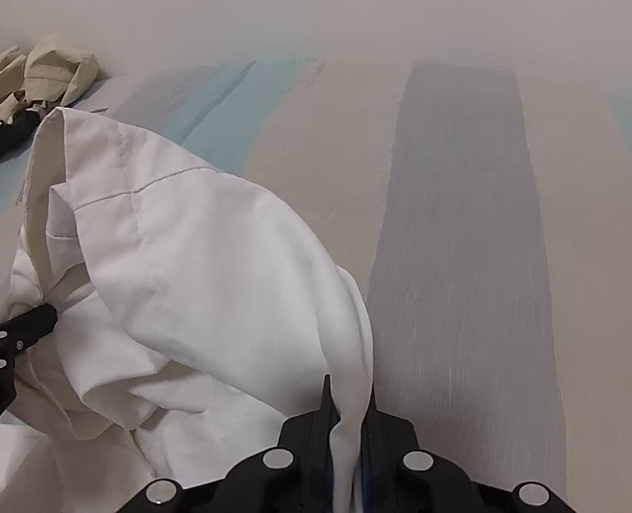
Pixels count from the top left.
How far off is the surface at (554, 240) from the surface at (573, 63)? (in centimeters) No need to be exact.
37 cm

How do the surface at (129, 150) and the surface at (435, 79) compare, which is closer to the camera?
The surface at (129, 150)

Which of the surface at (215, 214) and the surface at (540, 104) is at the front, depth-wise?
The surface at (215, 214)

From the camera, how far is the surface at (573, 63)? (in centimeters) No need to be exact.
42 cm

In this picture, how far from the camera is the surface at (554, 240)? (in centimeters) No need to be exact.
28 cm

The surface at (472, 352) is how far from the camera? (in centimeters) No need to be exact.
24 cm

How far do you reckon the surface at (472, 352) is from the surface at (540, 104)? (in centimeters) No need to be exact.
36 cm

